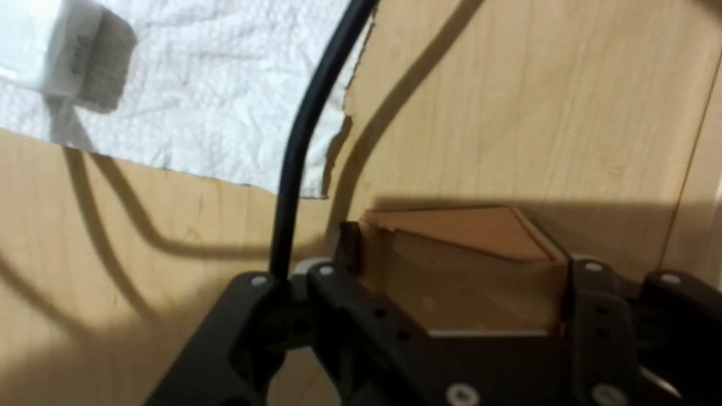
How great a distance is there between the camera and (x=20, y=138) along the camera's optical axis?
13.8 centimetres

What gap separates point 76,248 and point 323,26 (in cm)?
11.9

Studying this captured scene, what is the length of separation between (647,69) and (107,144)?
213mm

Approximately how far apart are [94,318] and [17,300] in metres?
0.026

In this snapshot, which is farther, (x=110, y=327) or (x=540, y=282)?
(x=110, y=327)

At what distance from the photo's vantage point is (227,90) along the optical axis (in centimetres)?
14.5

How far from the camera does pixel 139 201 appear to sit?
0.149m

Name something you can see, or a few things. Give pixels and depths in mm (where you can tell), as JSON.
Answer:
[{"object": "black cable", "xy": [304, 118]}, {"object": "pale wood table", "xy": [564, 113], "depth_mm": 172}]

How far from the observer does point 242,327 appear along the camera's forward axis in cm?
9.6

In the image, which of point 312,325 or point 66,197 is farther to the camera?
point 66,197

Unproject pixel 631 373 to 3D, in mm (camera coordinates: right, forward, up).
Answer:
(49, 75, -31)

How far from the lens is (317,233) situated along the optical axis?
0.164 meters

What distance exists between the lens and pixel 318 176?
0.154 metres

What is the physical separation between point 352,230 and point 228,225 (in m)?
0.048

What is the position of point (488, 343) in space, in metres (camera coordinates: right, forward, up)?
(0.029, 0.094, -0.032)

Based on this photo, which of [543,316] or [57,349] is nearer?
[543,316]

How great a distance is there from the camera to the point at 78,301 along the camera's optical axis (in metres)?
0.153

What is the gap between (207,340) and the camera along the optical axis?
0.301ft
